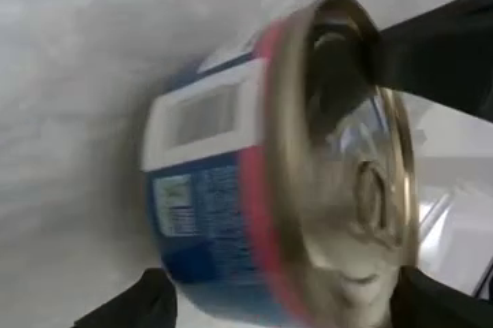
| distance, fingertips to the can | 3.7 centimeters |
